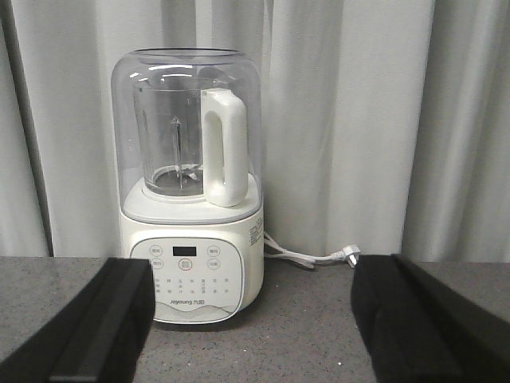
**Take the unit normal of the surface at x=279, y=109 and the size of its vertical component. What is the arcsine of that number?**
1°

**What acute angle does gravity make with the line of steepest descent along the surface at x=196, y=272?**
2°

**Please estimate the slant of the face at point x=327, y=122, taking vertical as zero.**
5°

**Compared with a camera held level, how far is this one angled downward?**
23°

